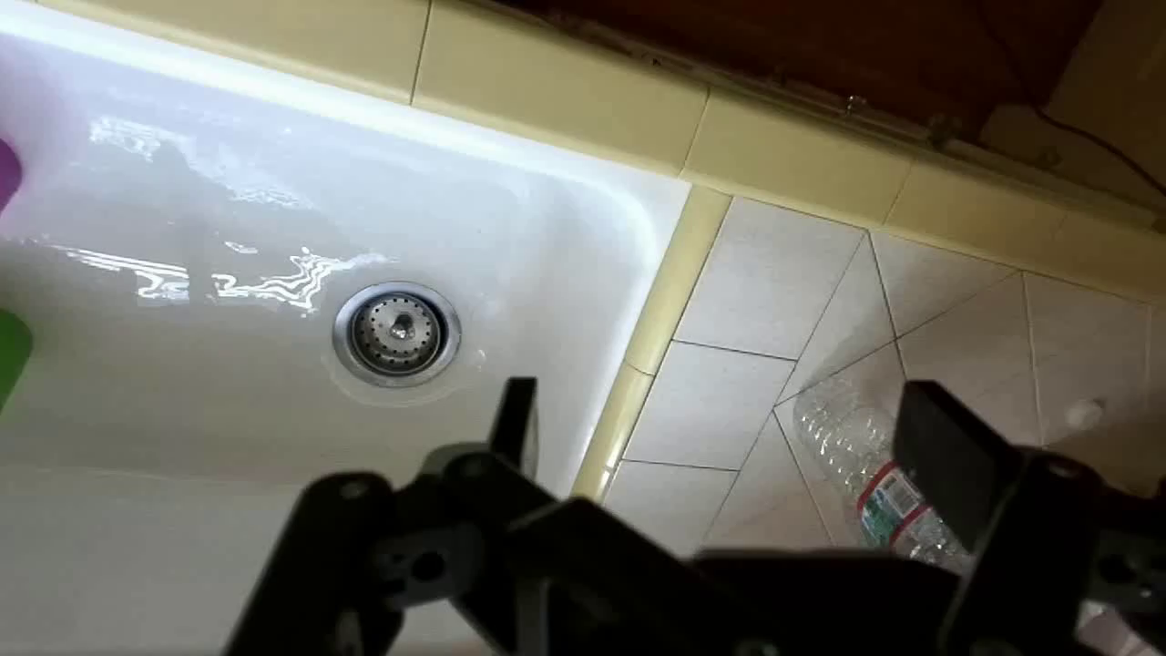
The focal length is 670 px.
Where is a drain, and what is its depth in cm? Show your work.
Location: (394, 329)
Endpoints: (333, 334), (459, 334)
Size in the image = 459 - 333 = 126 px
True size ≈ 11.1 cm
Depth = focal length · true size / size in the image = 670 · 11.1 / 126 = 59.0 cm
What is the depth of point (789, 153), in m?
0.411
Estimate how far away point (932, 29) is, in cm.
141.3
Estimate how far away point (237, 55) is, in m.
0.316
